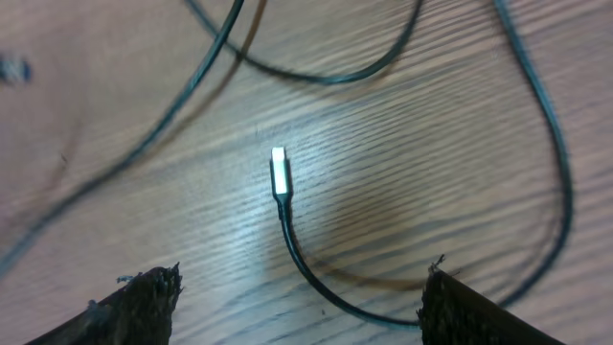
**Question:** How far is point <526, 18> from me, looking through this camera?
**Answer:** It's 18 centimetres away.

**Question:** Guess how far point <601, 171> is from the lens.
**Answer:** That's 17 centimetres.

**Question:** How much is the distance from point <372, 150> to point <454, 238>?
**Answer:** About 7 centimetres.

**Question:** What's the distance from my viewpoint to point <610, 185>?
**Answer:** That's 17 centimetres.

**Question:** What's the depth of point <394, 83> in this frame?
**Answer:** Its depth is about 19 centimetres.

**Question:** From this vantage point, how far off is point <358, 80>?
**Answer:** I'd say 19 centimetres.

